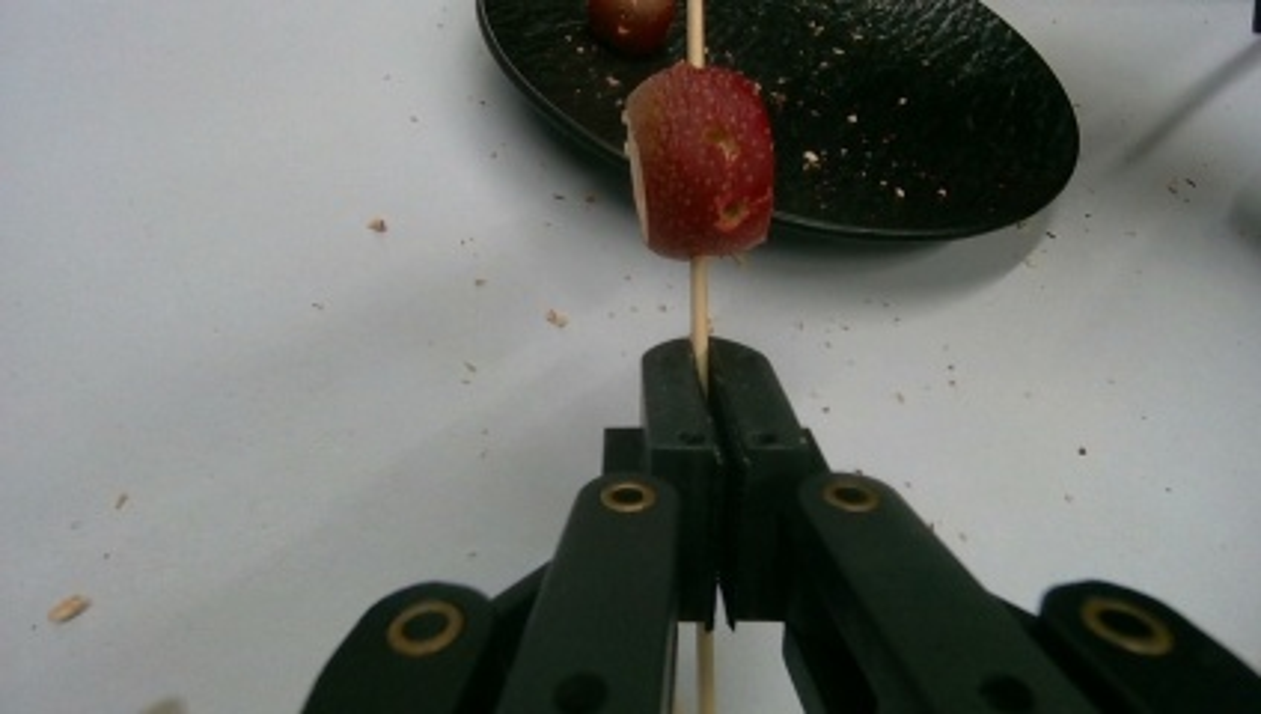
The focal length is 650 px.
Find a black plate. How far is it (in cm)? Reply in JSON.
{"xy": [920, 111], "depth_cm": 23.0}
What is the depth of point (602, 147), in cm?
16.7
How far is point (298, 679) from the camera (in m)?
0.11
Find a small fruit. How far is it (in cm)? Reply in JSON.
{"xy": [697, 126], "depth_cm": 7.9}
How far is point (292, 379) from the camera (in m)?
0.14
